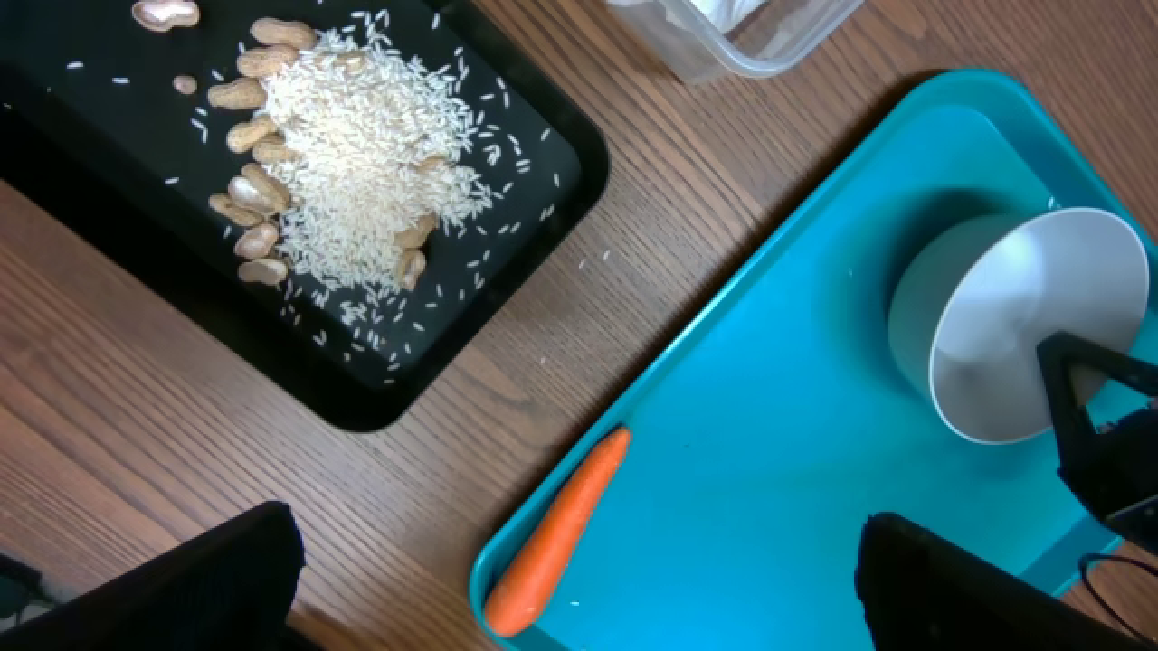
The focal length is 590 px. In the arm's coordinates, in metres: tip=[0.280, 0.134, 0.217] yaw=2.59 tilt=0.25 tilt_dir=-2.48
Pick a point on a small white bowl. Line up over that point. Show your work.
Small white bowl: at (1010, 281)
Going straight down, the gripper lands at: (540, 298)
Gap right in the image: about 0.261 m
Gap up in the image: about 0.010 m
Image right, in the arm's axes = (cos(yaw), sin(yaw)) = (cos(2.59), sin(2.59)) = (-0.852, 0.524)
Image up, in the arm's axes = (-sin(yaw), cos(yaw)) = (-0.524, -0.852)
Move = gap right * image right + gap up * image up = 0.261 * (-0.852, 0.524) + 0.010 * (-0.524, -0.852) = (-0.228, 0.128) m
New position = tip + move = (0.280, 0.134) + (-0.228, 0.128) = (0.052, 0.262) m
Distance to move = sqrt((-0.228)^2 + 0.128^2) = 0.261 m
Lined up before the move (within 0.02 m)? 0.261 >= 0.02, so no
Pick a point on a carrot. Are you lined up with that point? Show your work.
Carrot: at (520, 595)
Going straight down, the gripper lands at: (540, 298)
Gap right in the image: about -0.012 m
Gap up in the image: about -0.161 m
Image right, in the arm's axes = (cos(yaw), sin(yaw)) = (cos(2.59), sin(2.59)) = (-0.852, 0.524)
Image up, in the arm's axes = (-sin(yaw), cos(yaw)) = (-0.524, -0.852)
Move = gap right * image right + gap up * image up = -0.012 * (-0.852, 0.524) + (-0.161) * (-0.524, -0.852) = (0.095, 0.131) m
New position = tip + move = (0.280, 0.134) + (0.095, 0.131) = (0.375, 0.265) m
Distance to move = sqrt(0.095^2 + 0.131^2) = 0.162 m
Lined up (within 0.02 m)? 0.162 >= 0.02, so no
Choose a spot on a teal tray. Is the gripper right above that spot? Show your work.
Teal tray: at (789, 442)
Going straight down, the gripper lands at: (540, 298)
Gap right in the image: about 0.146 m
Gap up in the image: about -0.086 m
Image right, in the arm's axes = (cos(yaw), sin(yaw)) = (cos(2.59), sin(2.59)) = (-0.852, 0.524)
Image up, in the arm's axes = (-sin(yaw), cos(yaw)) = (-0.524, -0.852)
Move = gap right * image right + gap up * image up = 0.146 * (-0.852, 0.524) + (-0.086) * (-0.524, -0.852) = (-0.079, 0.150) m
New position = tip + move = (0.280, 0.134) + (-0.079, 0.150) = (0.201, 0.284) m
Distance to move = sqrt((-0.079)^2 + 0.150^2) = 0.170 m
Lined up (within 0.02 m)? 0.170 >= 0.02, so no
